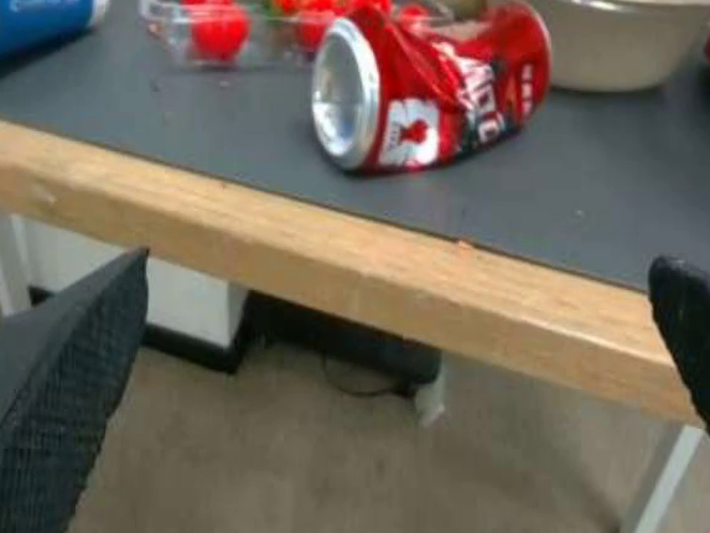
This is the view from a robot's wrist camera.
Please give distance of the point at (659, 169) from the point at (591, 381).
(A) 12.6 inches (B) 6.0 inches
(B)
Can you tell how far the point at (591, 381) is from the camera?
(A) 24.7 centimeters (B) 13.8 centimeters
(A)
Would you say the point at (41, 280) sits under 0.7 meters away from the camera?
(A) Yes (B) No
(B)
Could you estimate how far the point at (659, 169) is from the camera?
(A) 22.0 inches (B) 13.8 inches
(B)
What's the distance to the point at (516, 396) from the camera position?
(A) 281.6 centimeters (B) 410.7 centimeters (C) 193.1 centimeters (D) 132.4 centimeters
(D)
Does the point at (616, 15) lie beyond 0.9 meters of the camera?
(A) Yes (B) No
(B)
